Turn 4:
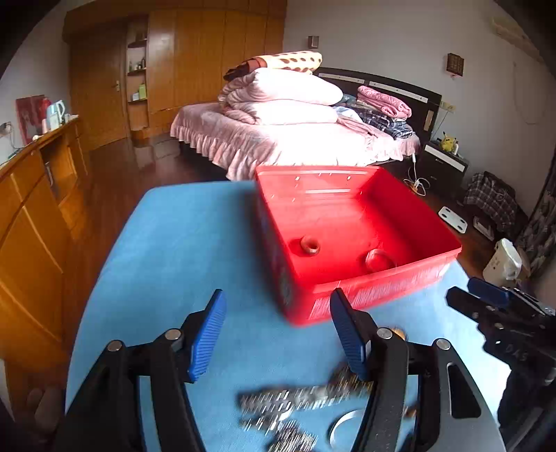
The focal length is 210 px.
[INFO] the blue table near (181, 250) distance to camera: 26.5 centimeters
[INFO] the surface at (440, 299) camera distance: 22.7 centimeters
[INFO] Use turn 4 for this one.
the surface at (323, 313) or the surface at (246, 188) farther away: The surface at (246, 188)
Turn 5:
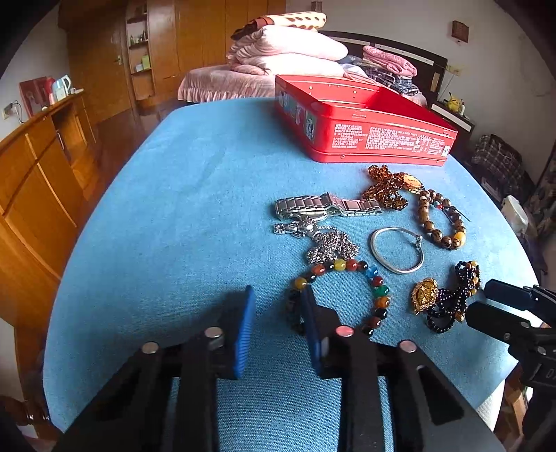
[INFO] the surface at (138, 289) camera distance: 12.2 centimeters
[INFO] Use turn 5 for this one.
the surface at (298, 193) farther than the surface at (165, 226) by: 2.9 centimeters
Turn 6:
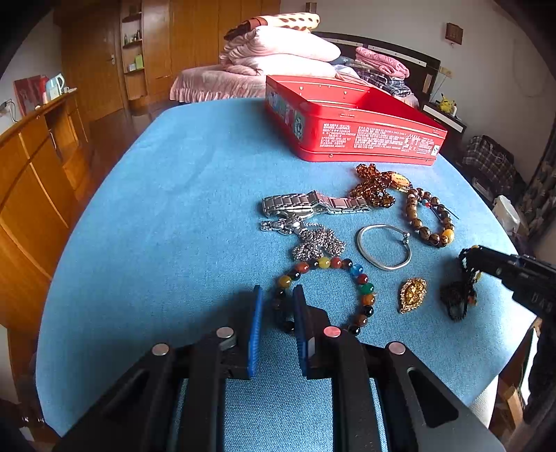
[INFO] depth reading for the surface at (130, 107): 225.4 centimeters
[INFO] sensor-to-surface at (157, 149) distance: 24.1 centimeters
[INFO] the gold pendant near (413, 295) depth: 12.5 centimeters
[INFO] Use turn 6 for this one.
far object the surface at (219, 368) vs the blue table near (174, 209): The blue table near (174, 209)
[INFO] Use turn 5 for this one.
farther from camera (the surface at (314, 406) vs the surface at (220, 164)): The surface at (220, 164)
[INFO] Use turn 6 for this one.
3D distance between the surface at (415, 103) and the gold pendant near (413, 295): 236.6 centimeters
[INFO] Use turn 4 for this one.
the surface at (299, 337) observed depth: 19.3 centimeters
